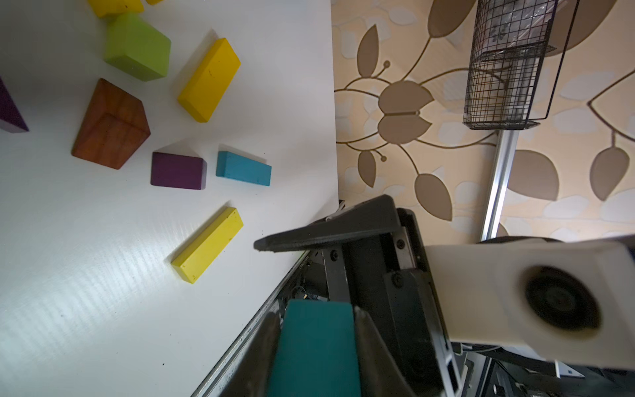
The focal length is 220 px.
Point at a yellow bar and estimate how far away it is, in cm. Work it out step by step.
Location: (192, 261)
Edges: (200, 234), (219, 253)
Apparent size = √((219 − 200)² + (253 − 234)²) = 27 px
Actual size ≈ 3.1 cm
Depth = focal length × actual size / apparent size = 220 × 3.1 / 27 = 25.3 cm
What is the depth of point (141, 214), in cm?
19.8
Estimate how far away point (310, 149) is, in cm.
48.3
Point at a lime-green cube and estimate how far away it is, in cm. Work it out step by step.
Location: (137, 46)
Edges: (126, 72), (150, 25)
Apparent size = √((150 − 126)² + (72 − 25)²) = 53 px
Actual size ≈ 3.9 cm
Depth = focal length × actual size / apparent size = 220 × 3.9 / 53 = 16.2 cm
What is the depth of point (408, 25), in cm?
52.7
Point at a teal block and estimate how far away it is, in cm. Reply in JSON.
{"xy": [236, 167], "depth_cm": 27.7}
